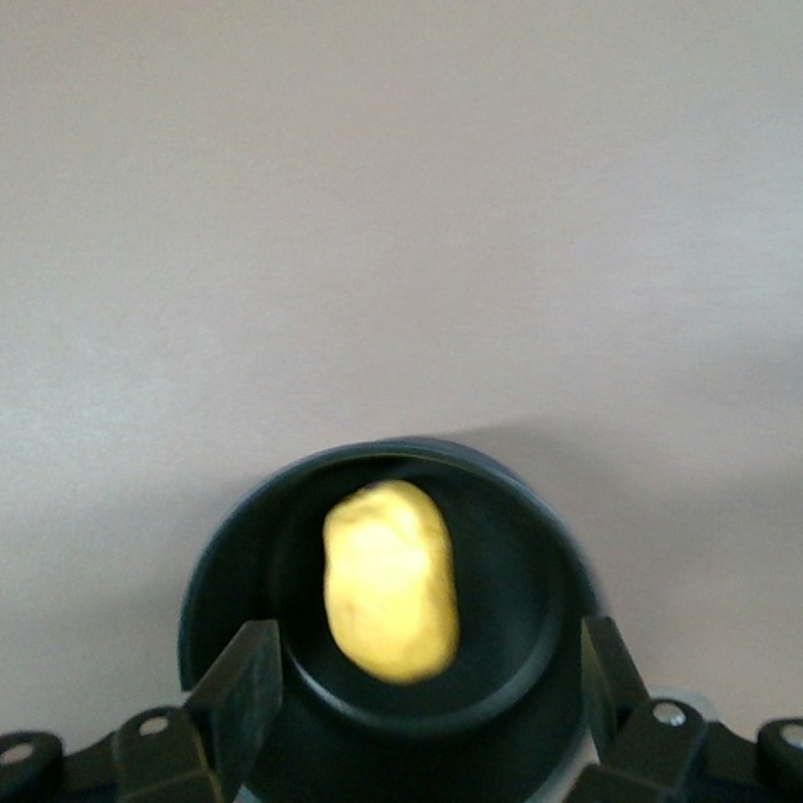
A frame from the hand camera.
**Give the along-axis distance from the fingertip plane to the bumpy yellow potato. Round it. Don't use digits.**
five inches

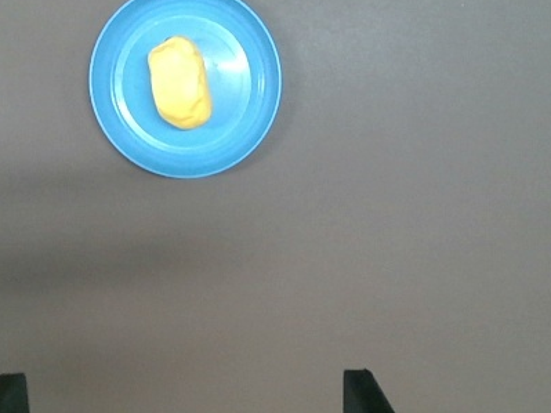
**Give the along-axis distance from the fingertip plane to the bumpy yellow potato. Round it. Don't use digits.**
fifteen inches

